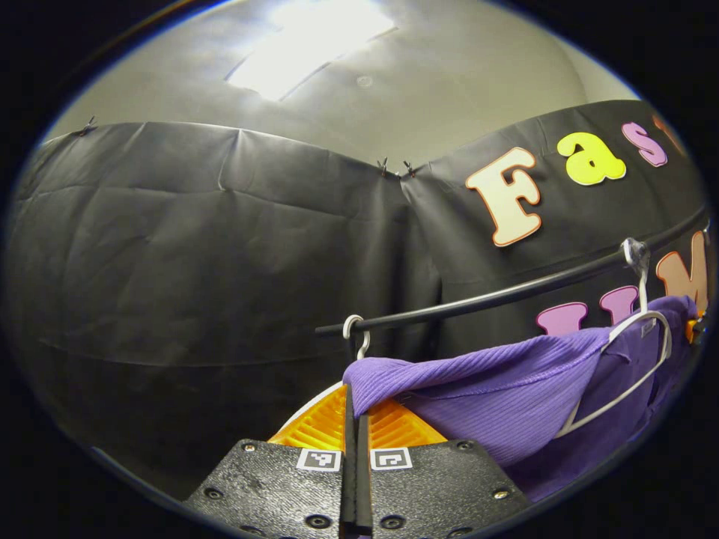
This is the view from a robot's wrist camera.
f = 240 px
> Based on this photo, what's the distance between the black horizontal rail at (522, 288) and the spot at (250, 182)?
0.568 m
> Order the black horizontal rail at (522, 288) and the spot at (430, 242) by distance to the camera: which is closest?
The black horizontal rail at (522, 288)
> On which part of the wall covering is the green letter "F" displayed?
The letter "F" is not green; it is pale peach with an orange edge.
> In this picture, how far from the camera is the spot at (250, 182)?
0.488 m
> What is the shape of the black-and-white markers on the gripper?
The markers are roughly square.
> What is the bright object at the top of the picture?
It is a ceiling light.
